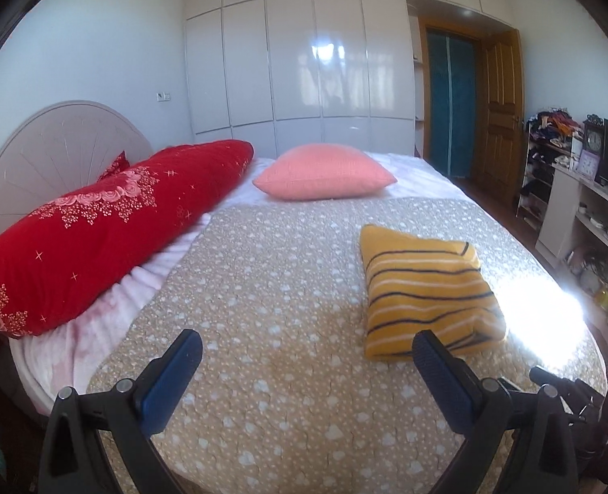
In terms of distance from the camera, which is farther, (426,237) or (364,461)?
(426,237)

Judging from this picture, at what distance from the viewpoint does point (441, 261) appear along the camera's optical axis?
0.33 m

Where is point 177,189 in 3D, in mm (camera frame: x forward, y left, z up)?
(583, 332, 154)

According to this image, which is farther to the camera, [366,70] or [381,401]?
[366,70]

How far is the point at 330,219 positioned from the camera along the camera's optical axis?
0.62 meters

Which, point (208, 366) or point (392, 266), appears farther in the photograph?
point (392, 266)

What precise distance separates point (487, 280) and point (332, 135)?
1.94 m

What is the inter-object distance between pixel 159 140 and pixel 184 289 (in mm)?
1799

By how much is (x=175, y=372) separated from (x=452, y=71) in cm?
355.3

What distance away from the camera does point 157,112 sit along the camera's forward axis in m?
1.54

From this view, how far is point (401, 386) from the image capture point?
0.771 ft

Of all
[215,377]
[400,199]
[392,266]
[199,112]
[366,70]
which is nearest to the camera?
[215,377]

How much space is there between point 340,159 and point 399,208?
0.22 metres

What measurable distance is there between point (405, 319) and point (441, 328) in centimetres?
4.8

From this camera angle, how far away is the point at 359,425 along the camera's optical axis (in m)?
0.20

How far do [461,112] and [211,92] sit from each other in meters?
2.89

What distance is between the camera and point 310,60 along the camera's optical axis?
5.502 ft

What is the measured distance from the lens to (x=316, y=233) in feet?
1.88

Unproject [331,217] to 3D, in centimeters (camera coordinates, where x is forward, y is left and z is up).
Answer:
(62.0, -7.0, 7.4)

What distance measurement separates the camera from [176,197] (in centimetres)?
57.4

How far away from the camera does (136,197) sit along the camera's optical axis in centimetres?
46.7

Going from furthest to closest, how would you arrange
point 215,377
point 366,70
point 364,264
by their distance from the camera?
point 366,70
point 364,264
point 215,377

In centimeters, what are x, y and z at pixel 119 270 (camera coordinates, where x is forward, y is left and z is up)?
(44.4, 41.3, -4.7)
